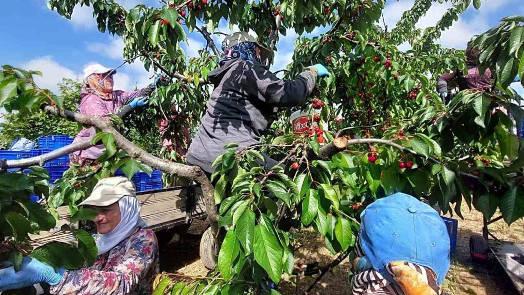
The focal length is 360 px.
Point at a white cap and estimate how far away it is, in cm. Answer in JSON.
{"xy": [110, 191], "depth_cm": 139.1}
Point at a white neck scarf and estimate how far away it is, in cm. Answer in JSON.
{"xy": [123, 224], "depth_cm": 140.2}
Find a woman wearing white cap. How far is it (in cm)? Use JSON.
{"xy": [102, 105], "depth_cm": 250.7}
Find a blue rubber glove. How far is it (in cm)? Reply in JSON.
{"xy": [24, 276], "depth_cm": 91.3}
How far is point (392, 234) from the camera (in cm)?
99.4
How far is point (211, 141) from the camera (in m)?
1.52
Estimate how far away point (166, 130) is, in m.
2.83
